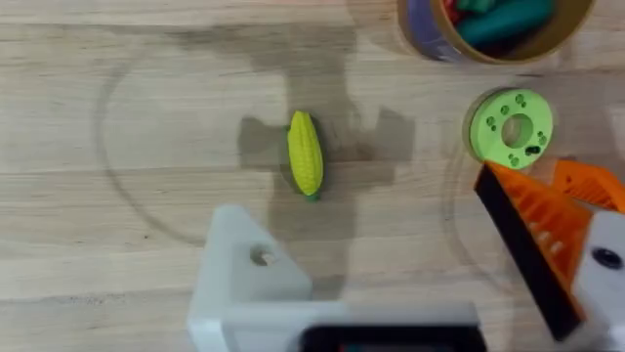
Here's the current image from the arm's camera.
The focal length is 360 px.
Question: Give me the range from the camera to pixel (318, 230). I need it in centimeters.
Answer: around 39.5 cm

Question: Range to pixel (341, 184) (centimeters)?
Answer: around 39.4 cm

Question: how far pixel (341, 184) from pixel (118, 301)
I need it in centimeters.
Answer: around 26.6 cm

